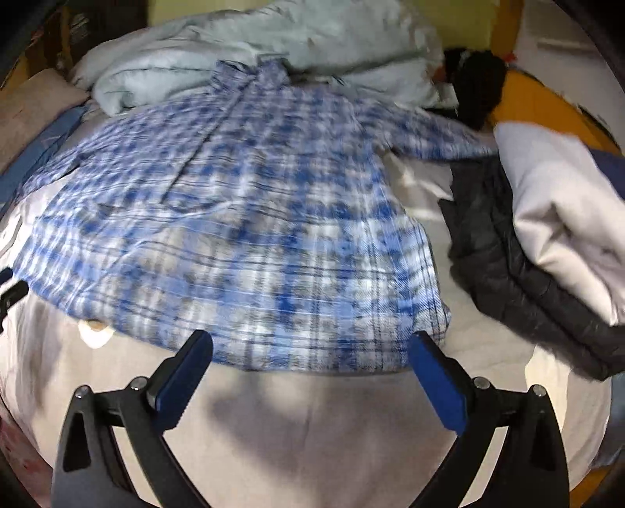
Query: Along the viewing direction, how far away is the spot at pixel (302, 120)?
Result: 34 cm, roughly.
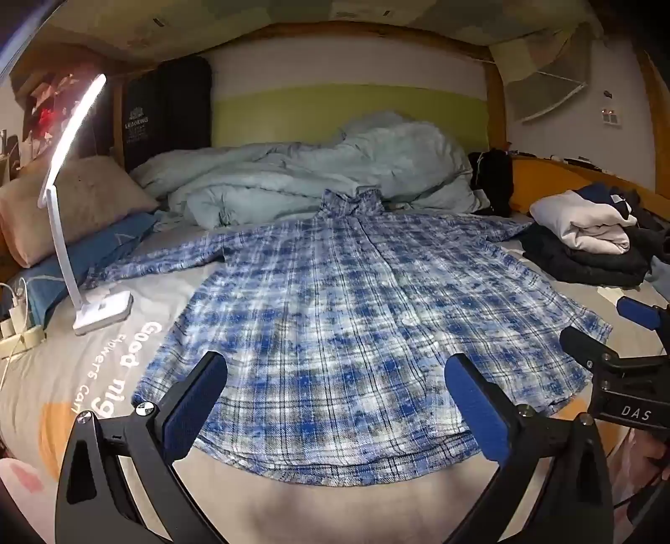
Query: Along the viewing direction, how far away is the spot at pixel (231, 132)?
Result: 102 cm, roughly.
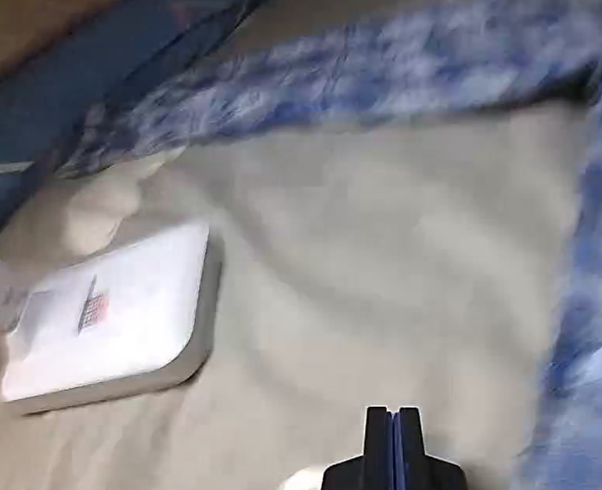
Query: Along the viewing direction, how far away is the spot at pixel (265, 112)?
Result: 35 cm, roughly.
